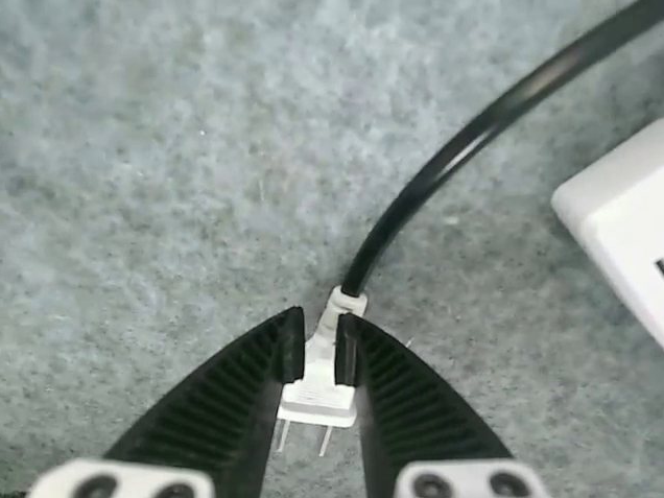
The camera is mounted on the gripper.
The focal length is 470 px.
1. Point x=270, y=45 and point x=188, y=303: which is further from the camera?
point x=188, y=303
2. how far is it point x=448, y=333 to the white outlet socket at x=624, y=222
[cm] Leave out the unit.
5.4
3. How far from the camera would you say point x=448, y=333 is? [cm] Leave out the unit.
12.8
